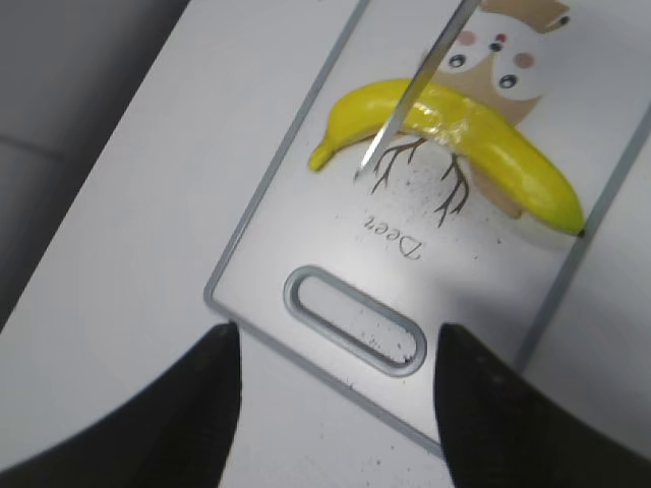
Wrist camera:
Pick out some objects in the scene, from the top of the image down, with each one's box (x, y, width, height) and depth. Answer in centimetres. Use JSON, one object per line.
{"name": "white cutting board", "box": [206, 0, 445, 451], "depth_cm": 33.2}
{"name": "yellow banana", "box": [309, 79, 276, 156], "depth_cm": 31.3}

